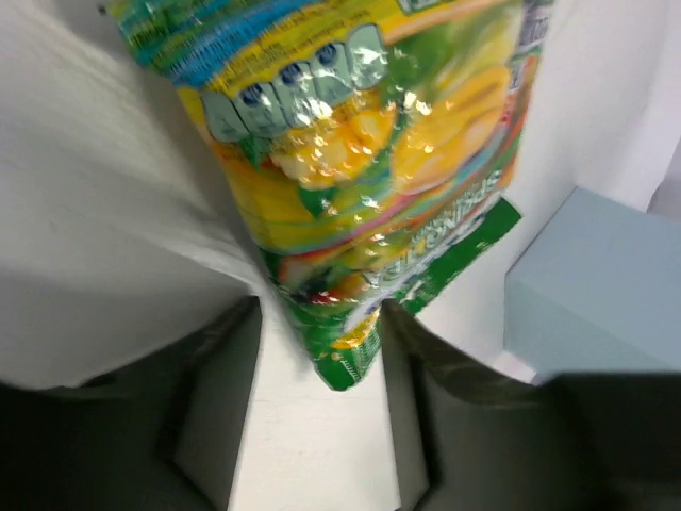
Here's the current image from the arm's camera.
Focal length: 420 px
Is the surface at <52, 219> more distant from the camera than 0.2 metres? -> no
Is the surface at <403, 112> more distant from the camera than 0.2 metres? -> no
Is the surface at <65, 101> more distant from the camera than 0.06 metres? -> yes
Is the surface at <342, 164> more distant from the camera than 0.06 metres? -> yes
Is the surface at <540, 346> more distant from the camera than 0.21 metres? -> yes
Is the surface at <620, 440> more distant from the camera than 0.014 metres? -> yes
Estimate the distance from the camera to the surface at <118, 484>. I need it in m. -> Depth: 0.060 metres.
